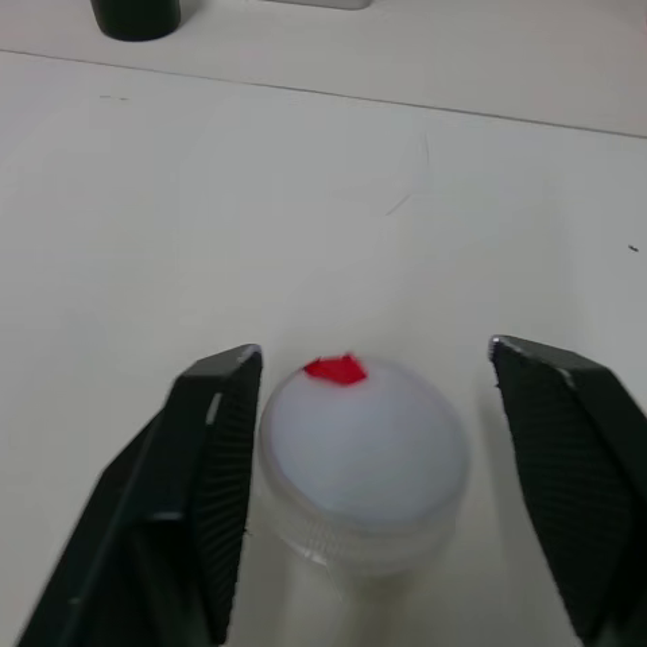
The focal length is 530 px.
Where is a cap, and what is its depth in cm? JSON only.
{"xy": [360, 457], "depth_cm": 8.8}
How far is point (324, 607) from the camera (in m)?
0.090
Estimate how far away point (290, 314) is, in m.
0.134
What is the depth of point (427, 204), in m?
0.170
